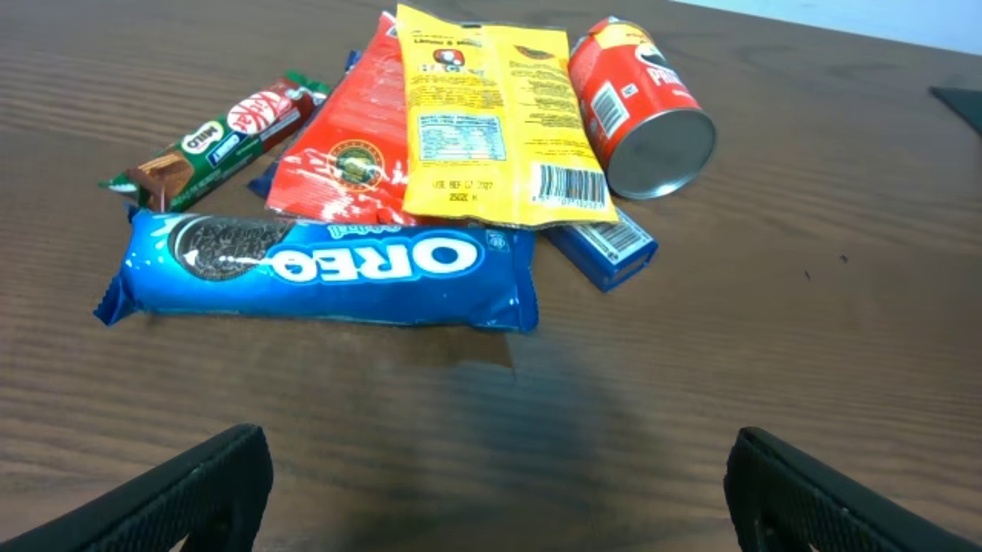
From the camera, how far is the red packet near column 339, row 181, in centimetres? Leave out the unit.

26

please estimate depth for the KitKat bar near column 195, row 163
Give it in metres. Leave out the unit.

0.26

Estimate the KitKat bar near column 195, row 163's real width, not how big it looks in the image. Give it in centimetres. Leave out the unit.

3

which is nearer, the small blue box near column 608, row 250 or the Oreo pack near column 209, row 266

Oreo pack

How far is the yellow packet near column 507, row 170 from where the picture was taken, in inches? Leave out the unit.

10

